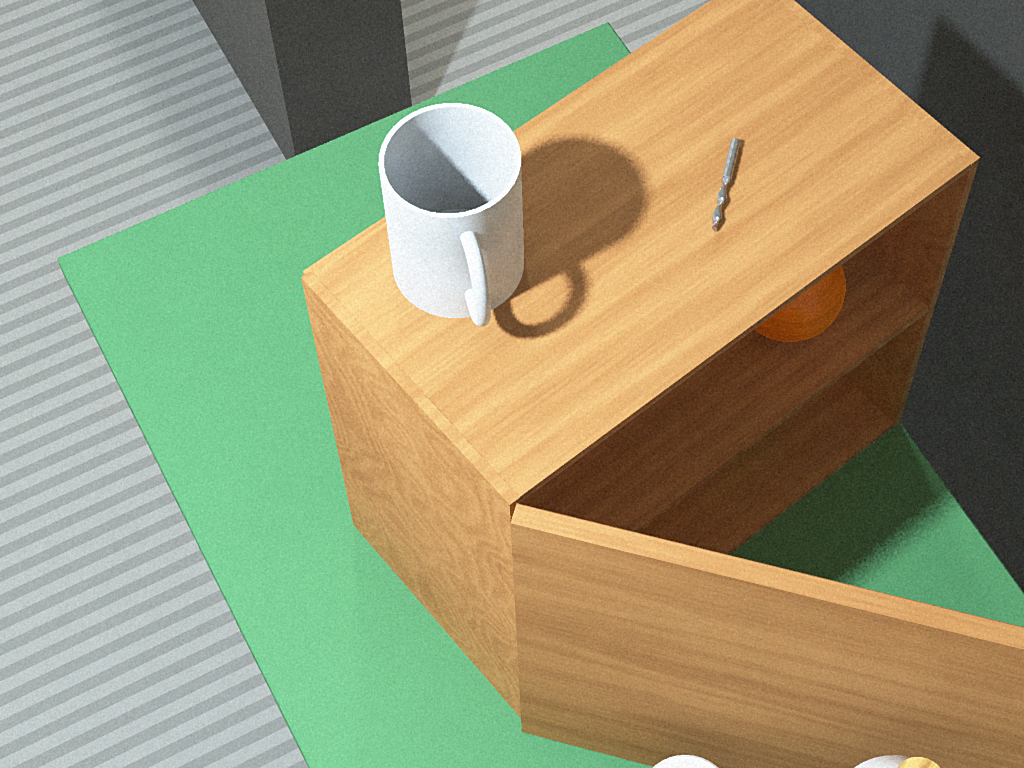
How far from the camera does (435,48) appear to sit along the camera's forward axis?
9.163 feet

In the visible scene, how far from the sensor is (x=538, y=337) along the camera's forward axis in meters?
1.246

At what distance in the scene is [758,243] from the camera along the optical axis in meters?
1.278

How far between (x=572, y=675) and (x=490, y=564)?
0.380ft

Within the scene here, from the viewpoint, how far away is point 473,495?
1240 mm

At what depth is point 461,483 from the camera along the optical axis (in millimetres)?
1246

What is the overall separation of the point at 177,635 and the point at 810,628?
1303mm

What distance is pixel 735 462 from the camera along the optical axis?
1.599m

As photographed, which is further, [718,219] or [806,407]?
[806,407]

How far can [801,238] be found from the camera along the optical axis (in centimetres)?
128.0

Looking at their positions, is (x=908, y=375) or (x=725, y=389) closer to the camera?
(x=725, y=389)

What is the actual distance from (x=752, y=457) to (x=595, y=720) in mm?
289

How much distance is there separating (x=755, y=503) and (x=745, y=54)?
395 millimetres

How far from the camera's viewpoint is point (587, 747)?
1480 mm

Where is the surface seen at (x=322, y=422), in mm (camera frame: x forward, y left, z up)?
(1636, 158, -32)

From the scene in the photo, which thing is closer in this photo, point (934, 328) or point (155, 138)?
point (934, 328)

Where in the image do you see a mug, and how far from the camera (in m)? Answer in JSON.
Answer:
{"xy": [452, 179], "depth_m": 1.265}

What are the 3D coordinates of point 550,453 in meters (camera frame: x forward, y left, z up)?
(1.203, -0.024, -0.043)
